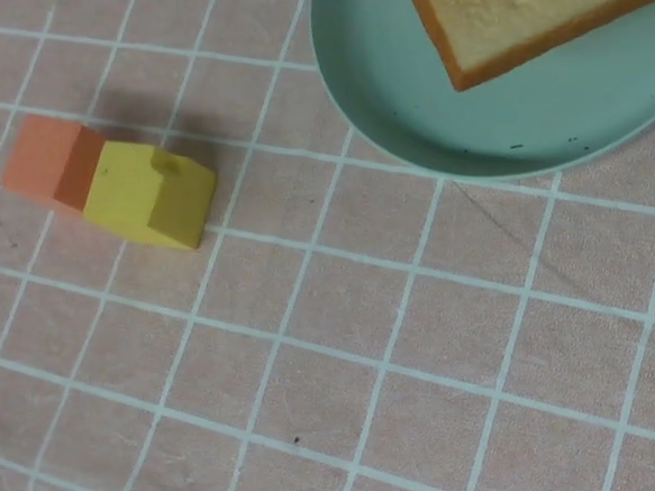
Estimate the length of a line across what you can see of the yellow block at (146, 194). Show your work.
True size ~ 4.8 cm
Edges: (94, 179), (207, 212)
Size in the image = sqrt((207 - 94)**2 + (212 - 179)**2) = 118 px
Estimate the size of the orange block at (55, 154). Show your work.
True size ~ 3.8 cm
Edges: (39, 203), (67, 121)
Size in the image = sqrt((67 - 39)**2 + (203 - 121)**2) = 87 px
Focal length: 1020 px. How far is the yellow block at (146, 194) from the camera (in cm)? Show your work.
Distance = focal length * true size / size in the image = 1020 * 4.8 / 118 = 41.5 cm
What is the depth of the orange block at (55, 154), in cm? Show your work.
Distance = focal length * true size / size in the image = 1020 * 3.8 / 87 = 44.6 cm
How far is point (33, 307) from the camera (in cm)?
47.1
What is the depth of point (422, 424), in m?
0.383
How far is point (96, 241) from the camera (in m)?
0.469
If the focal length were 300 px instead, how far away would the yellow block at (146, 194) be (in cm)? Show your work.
Distance = focal length * true size / size in the image = 300 * 4.8 / 118 = 12.2 cm
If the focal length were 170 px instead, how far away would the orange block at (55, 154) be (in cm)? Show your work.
Distance = focal length * true size / size in the image = 170 * 3.8 / 87 = 7.4 cm
